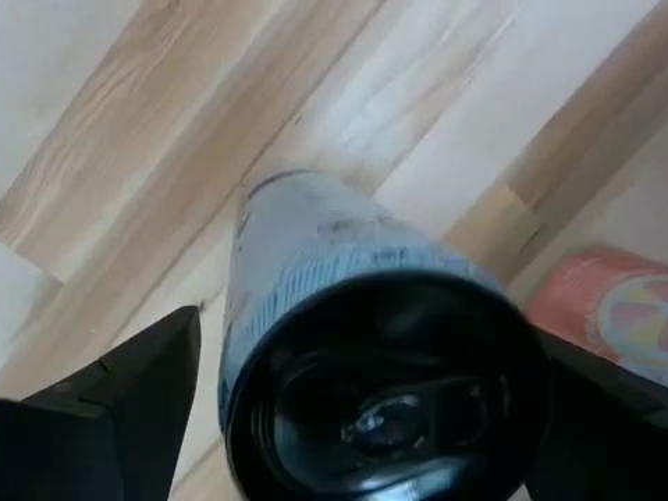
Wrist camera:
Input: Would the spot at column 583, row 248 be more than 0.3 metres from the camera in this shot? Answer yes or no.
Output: No
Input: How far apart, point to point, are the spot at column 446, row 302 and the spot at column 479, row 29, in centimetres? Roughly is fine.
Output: ~18 centimetres
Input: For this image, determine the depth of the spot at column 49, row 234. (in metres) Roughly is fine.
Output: Maybe 0.20 metres.
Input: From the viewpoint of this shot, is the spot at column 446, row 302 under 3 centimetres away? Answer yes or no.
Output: No
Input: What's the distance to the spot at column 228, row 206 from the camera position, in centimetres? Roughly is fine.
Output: About 21 centimetres.
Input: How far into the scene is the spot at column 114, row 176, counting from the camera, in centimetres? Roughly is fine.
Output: It's about 20 centimetres away.
